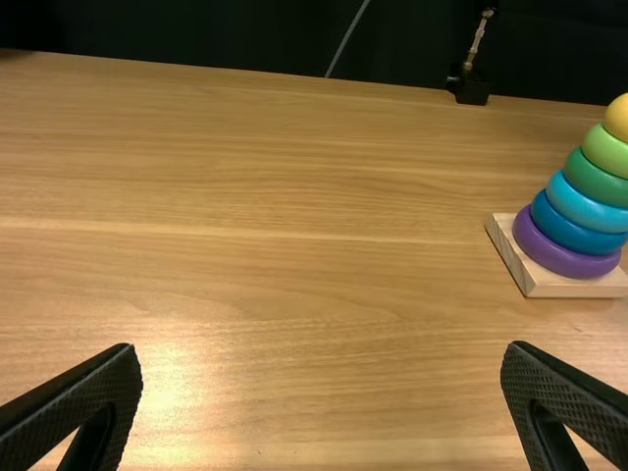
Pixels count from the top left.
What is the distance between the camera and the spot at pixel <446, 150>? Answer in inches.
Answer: Approx. 17.8 in
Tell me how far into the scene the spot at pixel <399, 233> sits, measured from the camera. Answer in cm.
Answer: Approx. 33.1 cm
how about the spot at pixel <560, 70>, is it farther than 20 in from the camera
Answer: Yes
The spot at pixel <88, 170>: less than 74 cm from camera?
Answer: Yes
